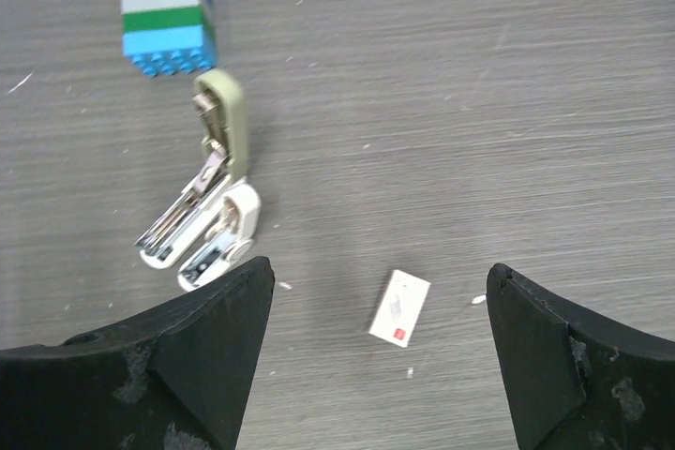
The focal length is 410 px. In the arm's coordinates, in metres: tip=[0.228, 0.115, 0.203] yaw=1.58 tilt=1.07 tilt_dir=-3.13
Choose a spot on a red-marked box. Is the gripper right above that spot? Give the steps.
Red-marked box: pixel (399, 307)
Spot straight below the gripper: (382, 288)
Offset right in the picture ≈ 0.014 m
Offset up in the picture ≈ -0.015 m
Picture right, in the arm's axes = (cos(yaw), sin(yaw)) = (cos(1.58), sin(1.58)) = (-0.009, 1.000)
Picture up, in the arm's axes = (-sin(yaw), cos(yaw)) = (-1.000, -0.009)
Move = offset right × picture right + offset up × picture up = 0.014 × (-0.009, 1.000) + (-0.015) × (-1.000, -0.009) = (0.015, 0.014) m
New position = tip + move = (0.228, 0.115) + (0.015, 0.014) = (0.243, 0.129) m
Length of the move = √(0.015² + 0.014²) = 0.021 m
Lined up (within 0.02 m)? 0.021 ≥ 0.02, so no
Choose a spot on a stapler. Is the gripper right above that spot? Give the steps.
Stapler: pixel (206, 201)
Spot straight below the gripper: (382, 288)
Offset right in the picture ≈ -0.137 m
Offset up in the picture ≈ 0.066 m
Picture right, in the arm's axes = (cos(yaw), sin(yaw)) = (cos(1.58), sin(1.58)) = (-0.009, 1.000)
Picture up, in the arm's axes = (-sin(yaw), cos(yaw)) = (-1.000, -0.009)
Move = offset right × picture right + offset up × picture up = -0.137 × (-0.009, 1.000) + 0.066 × (-1.000, -0.009) = (-0.065, -0.138) m
New position = tip + move = (0.228, 0.115) + (-0.065, -0.138) = (0.163, -0.023) m
Length of the move = √((-0.065)² + (-0.138)²) = 0.153 m
Lined up (within 0.02 m)? 0.153 ≥ 0.02, so no
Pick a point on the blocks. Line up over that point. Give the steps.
Blocks: pixel (167, 38)
Spot straight below the gripper: (382, 288)
Offset right in the picture ≈ -0.178 m
Offset up in the picture ≈ 0.200 m
Picture right, in the arm's axes = (cos(yaw), sin(yaw)) = (cos(1.58), sin(1.58)) = (-0.009, 1.000)
Picture up, in the arm's axes = (-sin(yaw), cos(yaw)) = (-1.000, -0.009)
Move = offset right × picture right + offset up × picture up = -0.178 × (-0.009, 1.000) + 0.200 × (-1.000, -0.009) = (-0.198, -0.180) m
New position = tip + move = (0.228, 0.115) + (-0.198, -0.180) = (0.030, -0.065) m
Length of the move = √((-0.198)² + (-0.180)²) = 0.268 m
Lined up to begin with (within 0.02 m)? 0.268 ≥ 0.02, so no
